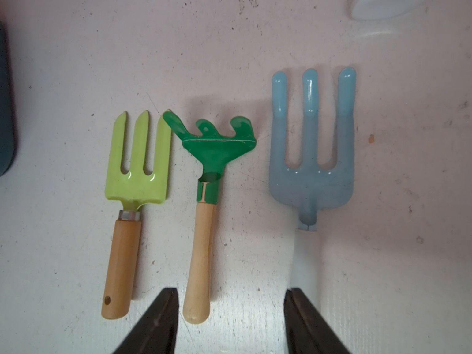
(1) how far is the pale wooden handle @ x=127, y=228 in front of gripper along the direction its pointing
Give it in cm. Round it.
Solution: 9 centimeters.
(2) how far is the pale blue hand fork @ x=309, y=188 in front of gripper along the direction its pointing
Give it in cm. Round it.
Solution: 8 centimeters.
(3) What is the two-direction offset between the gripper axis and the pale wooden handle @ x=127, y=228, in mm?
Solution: 102 millimeters left and 32 millimeters down.
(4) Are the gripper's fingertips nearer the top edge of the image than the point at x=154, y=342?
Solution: Yes.
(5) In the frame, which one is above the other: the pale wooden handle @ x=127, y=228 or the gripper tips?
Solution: The pale wooden handle @ x=127, y=228.
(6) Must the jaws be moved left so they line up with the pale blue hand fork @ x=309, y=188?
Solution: No.
